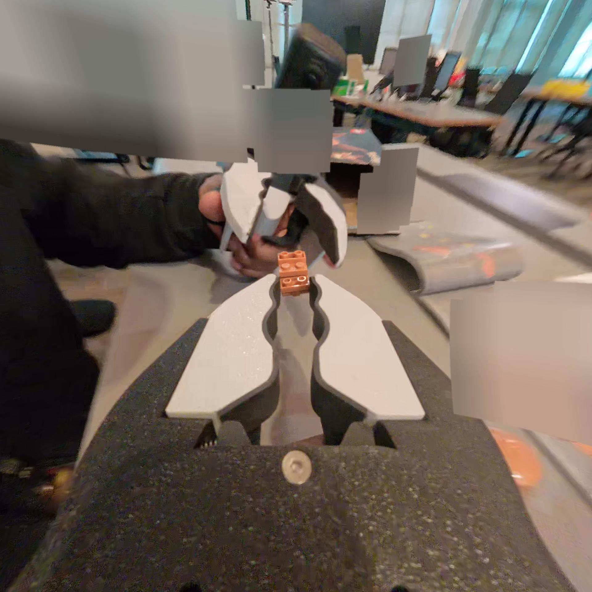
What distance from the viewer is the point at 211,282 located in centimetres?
29.1

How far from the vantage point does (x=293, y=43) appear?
17.2 cm

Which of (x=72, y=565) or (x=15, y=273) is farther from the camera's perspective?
(x=15, y=273)

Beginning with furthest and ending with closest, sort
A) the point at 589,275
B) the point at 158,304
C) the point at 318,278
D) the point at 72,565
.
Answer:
the point at 589,275 → the point at 158,304 → the point at 318,278 → the point at 72,565

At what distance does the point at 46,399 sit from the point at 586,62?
7.440 metres

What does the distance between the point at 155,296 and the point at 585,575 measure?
14.44 inches

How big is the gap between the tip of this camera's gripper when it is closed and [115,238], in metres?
0.269

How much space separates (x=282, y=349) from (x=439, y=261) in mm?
191

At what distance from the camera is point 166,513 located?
0.043 m

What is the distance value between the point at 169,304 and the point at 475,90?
4997 millimetres

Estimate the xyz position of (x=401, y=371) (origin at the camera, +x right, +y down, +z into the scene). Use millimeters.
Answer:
(32, 23, 75)

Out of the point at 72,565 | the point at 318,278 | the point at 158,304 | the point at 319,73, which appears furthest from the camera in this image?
the point at 158,304

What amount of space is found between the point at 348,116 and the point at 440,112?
2863 millimetres

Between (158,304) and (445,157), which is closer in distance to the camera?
(158,304)

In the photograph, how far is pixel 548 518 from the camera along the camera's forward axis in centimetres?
14.5

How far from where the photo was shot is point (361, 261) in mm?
327

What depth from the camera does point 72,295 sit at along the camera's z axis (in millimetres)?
1368

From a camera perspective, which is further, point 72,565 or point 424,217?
point 424,217

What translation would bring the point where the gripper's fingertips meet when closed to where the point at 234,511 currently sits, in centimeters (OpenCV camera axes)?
(-1.0, 4.7, -10.0)

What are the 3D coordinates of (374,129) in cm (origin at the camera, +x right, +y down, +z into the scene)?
(93.0, -198.7, 295.5)

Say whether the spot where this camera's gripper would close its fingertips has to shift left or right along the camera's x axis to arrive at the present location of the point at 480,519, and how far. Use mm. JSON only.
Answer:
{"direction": "right", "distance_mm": 33}

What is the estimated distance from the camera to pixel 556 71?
4461 millimetres

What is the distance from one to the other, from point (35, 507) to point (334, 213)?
0.874 ft

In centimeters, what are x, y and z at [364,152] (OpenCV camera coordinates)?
(11.8, -24.5, 42.4)

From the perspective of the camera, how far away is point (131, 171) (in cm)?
246.4

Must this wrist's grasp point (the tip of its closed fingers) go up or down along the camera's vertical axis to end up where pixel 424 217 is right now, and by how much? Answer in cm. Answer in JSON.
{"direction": "up", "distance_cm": 12.2}

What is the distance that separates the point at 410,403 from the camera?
6.6 cm
